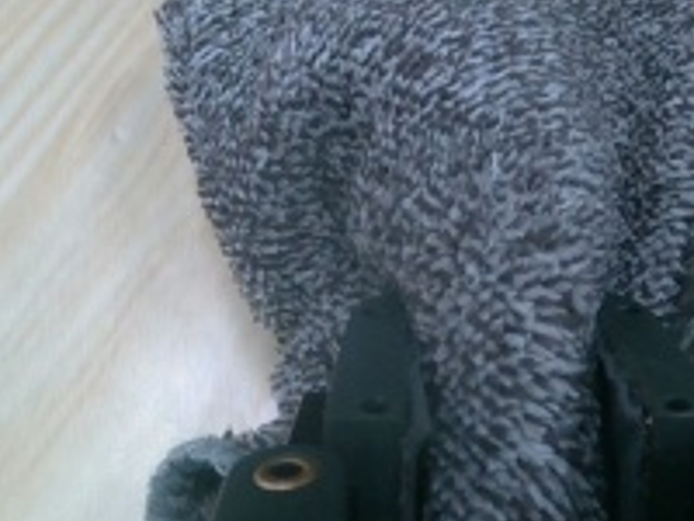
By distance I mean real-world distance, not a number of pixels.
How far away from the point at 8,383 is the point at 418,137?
8.4 cm

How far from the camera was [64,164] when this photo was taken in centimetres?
15.4

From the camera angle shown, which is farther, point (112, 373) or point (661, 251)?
point (112, 373)

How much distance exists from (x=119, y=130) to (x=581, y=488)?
12.0 cm

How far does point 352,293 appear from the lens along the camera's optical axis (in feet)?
0.317

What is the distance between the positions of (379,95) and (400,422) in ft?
0.124

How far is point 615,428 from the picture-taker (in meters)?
0.072

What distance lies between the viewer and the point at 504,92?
8.4 centimetres

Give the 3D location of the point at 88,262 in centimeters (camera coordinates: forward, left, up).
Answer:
(14.2, 4.6, -0.1)

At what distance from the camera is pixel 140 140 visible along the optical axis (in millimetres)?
157

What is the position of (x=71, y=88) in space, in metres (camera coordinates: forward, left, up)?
(0.164, 0.056, 0.035)

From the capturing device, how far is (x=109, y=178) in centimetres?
15.2

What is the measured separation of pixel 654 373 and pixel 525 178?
2.5 centimetres

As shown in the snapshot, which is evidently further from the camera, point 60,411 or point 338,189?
point 60,411

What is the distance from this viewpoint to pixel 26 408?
127 mm

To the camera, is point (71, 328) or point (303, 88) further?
point (71, 328)

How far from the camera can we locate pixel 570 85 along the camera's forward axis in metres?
0.087

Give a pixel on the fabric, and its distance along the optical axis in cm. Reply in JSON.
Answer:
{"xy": [470, 203], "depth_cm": 8.2}
